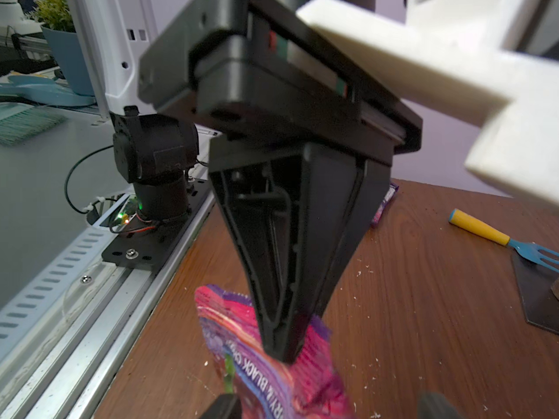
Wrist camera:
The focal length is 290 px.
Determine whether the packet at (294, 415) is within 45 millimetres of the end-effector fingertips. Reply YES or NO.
YES
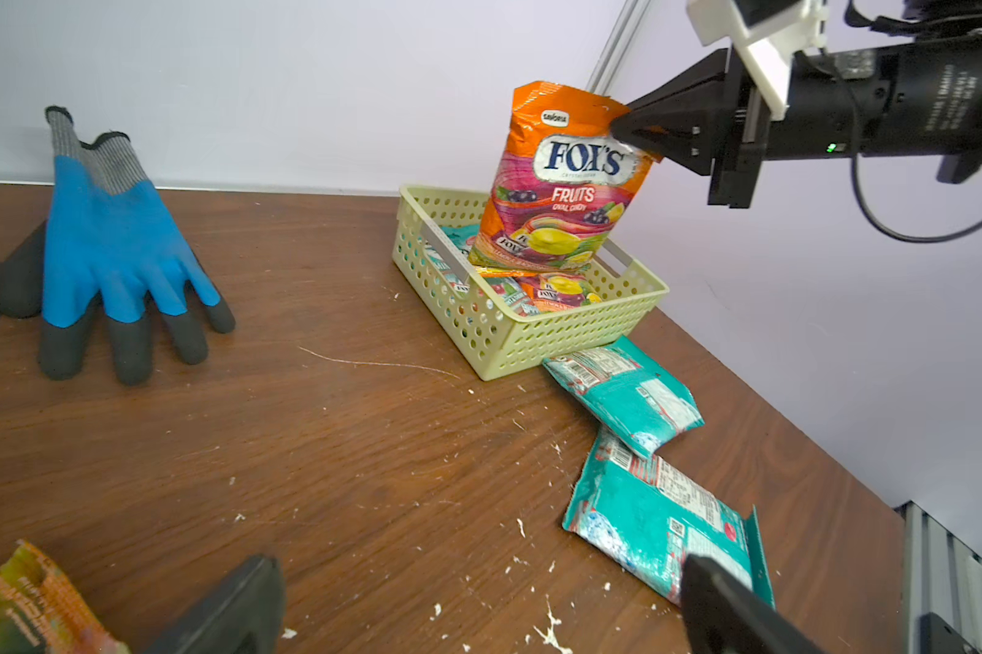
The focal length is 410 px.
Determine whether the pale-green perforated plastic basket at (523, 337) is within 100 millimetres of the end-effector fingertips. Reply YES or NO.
NO
